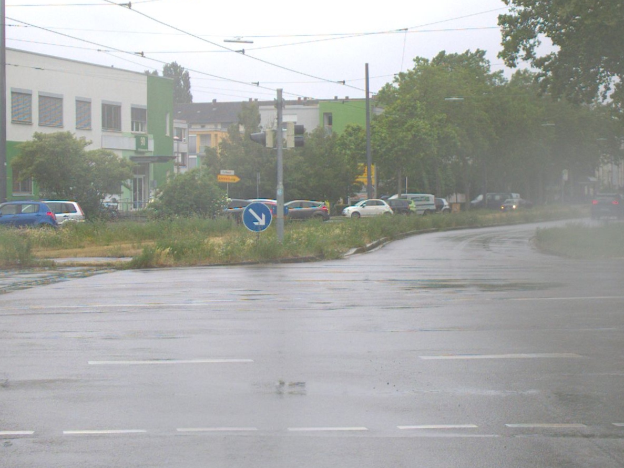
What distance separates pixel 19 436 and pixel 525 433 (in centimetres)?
314

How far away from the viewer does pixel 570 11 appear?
5224 cm

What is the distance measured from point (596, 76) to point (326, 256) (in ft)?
88.0

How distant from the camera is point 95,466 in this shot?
9774 mm

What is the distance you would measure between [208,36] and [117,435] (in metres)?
25.5

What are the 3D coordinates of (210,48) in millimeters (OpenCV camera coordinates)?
(-2027, -3676, 35828)

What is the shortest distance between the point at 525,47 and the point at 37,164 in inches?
1125

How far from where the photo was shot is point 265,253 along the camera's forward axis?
35.8 metres

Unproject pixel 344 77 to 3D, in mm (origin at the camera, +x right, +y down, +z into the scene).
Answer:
(637, -3094, 35837)

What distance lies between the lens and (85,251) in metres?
43.2

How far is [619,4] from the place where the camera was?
4942cm

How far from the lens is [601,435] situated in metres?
11.4

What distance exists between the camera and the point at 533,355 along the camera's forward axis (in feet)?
54.4

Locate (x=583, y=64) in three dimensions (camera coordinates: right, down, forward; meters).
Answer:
(8.77, -5.44, 58.48)

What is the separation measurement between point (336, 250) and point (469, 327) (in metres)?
18.8

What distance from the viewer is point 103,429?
11320 millimetres

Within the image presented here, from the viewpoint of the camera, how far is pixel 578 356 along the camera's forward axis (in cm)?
1615

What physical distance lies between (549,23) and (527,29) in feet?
4.90

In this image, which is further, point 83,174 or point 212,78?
point 83,174
